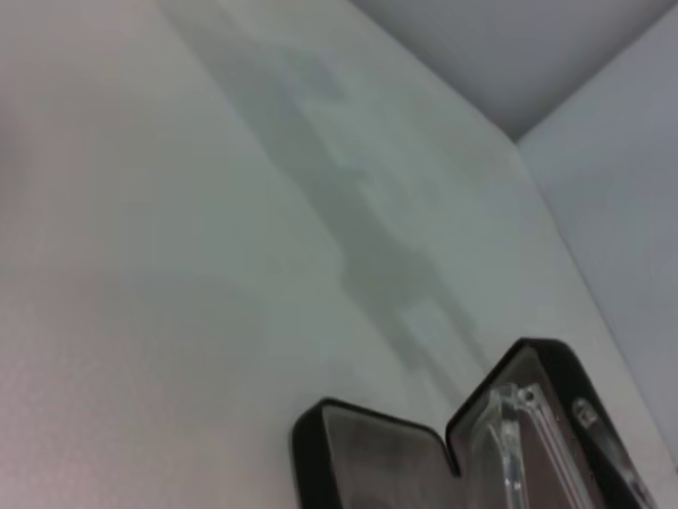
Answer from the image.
what's the real distance the surface at x=256, y=501 to the surface at x=637, y=327
Give it in millimeters. Digits only. 419
Which is closest to the camera between the surface at x=141, y=92 and the surface at x=575, y=245? surface at x=141, y=92
What's the range from the camera to the surface at x=66, y=99 (millimeters)? Digits only. 271
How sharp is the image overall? Soft and blurry
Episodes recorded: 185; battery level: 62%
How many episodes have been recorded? 185 episodes have been recorded.
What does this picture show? A tilted close view of a plain pale surface with a soft shadow across it, grey areas at the upper right, and a dark-edged object with clear, shiny parts at the bottom right.
What's the distance between the surface at x=459, y=272 and the point @ x=367, y=450 (millimeters)? Digits only. 206
